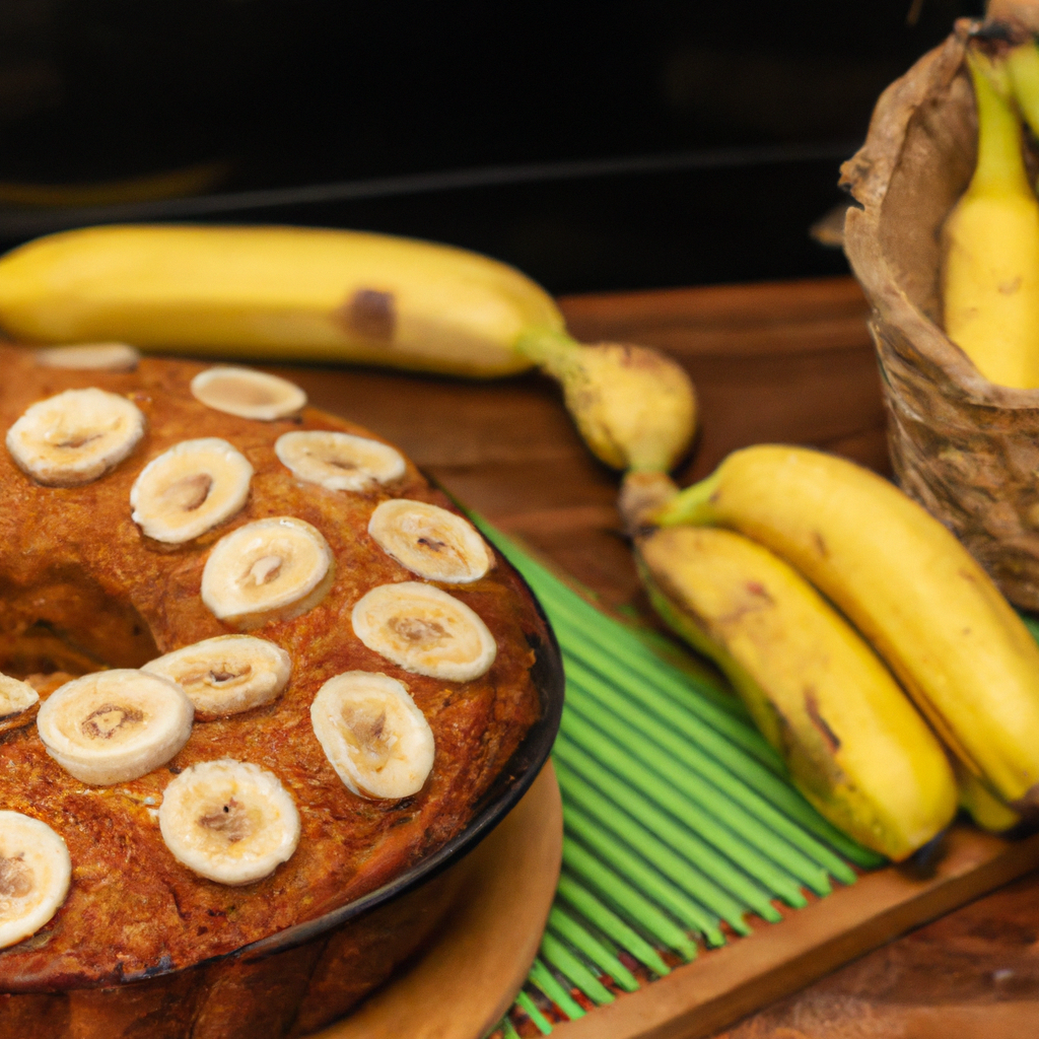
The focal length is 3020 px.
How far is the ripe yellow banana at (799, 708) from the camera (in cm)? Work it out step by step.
Edges: (673, 526), (925, 843)
True size ≈ 11.0 cm
Apparent size = sqrt((925 - 673)^2 + (843 - 526)^2) = 405 px
Distance = focal length * true size / apparent size = 3020 * 11.0 / 405 = 82.0 cm
